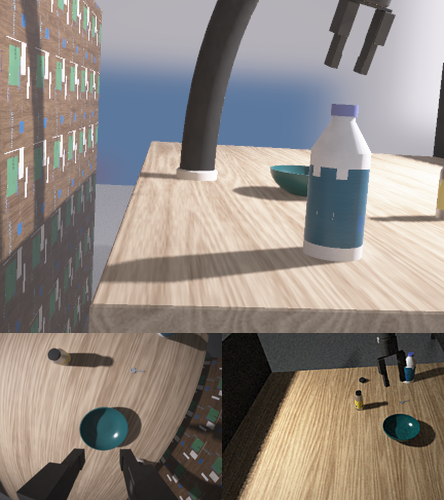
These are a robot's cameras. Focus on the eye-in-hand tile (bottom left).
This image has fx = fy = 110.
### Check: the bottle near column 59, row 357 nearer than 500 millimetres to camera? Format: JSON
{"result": true}

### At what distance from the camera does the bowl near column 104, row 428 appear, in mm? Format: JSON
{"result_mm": 408}

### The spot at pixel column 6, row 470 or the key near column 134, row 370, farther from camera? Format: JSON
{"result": "spot at pixel column 6, row 470"}

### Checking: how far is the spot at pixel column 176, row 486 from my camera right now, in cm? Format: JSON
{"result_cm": 52}

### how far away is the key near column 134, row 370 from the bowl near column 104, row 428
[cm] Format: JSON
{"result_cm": 23}

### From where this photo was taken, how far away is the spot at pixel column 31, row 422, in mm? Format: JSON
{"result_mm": 370}

